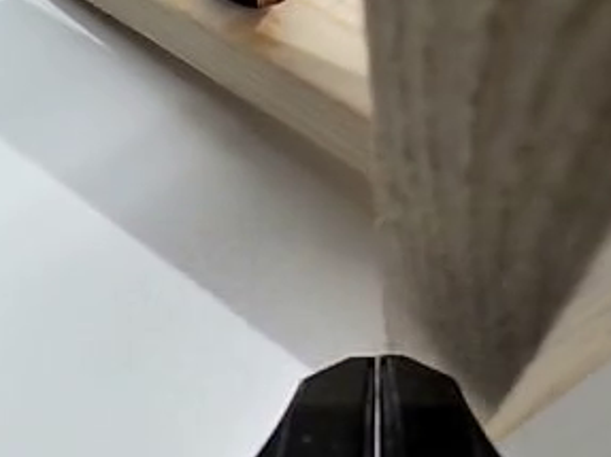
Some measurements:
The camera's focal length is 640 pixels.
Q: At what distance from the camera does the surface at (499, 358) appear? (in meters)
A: 0.096 meters.
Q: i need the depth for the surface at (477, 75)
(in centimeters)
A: 6.7 centimeters.
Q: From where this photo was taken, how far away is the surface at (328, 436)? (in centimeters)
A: 7.1 centimeters.
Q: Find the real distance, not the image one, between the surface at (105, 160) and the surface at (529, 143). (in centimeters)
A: 14.5 centimeters.
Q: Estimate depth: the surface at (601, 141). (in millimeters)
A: 64 millimeters.
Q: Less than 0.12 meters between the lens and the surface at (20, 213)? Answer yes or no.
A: No.
